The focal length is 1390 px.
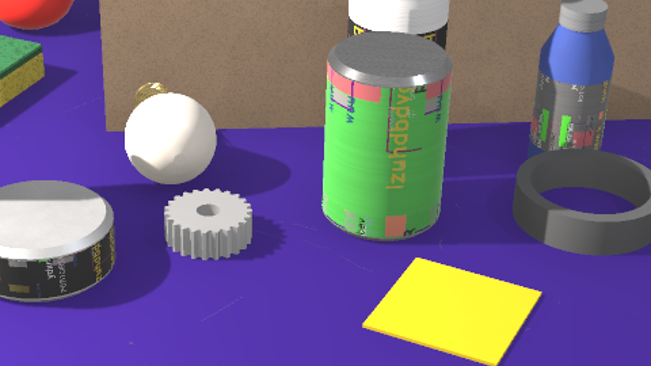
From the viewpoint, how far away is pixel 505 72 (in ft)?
3.196

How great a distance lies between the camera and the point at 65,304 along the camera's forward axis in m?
0.777

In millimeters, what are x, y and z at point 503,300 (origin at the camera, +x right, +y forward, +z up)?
(102, 792, -67)

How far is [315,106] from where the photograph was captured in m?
0.969

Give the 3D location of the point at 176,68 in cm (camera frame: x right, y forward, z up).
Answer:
(-10.0, 94.3, 7.7)

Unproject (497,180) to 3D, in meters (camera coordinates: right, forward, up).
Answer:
(0.114, 0.918, 0.001)

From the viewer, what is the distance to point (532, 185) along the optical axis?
892 millimetres

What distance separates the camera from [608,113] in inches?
39.39

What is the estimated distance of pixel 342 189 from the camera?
2.744 feet

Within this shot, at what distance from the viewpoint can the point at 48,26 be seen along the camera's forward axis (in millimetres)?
1112

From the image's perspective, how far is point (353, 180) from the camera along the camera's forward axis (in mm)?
828

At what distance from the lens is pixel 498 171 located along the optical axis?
930 millimetres
